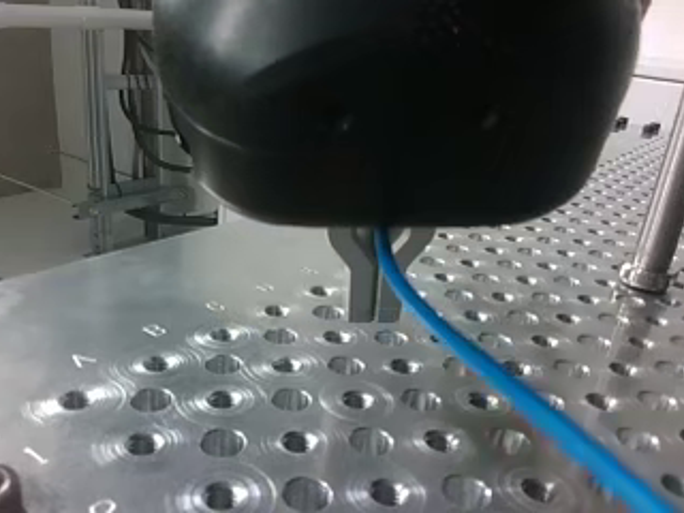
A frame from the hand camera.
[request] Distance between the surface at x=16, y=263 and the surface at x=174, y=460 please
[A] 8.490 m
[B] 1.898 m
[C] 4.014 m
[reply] B
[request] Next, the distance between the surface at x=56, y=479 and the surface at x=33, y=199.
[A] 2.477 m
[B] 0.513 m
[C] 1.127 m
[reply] A
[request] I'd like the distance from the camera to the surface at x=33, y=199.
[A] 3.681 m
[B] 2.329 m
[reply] B
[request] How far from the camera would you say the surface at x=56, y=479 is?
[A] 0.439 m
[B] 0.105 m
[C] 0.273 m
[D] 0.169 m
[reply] B
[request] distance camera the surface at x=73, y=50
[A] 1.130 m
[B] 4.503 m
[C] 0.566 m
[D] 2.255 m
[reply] D
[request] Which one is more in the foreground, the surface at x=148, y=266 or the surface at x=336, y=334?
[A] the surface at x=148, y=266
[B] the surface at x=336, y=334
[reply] B
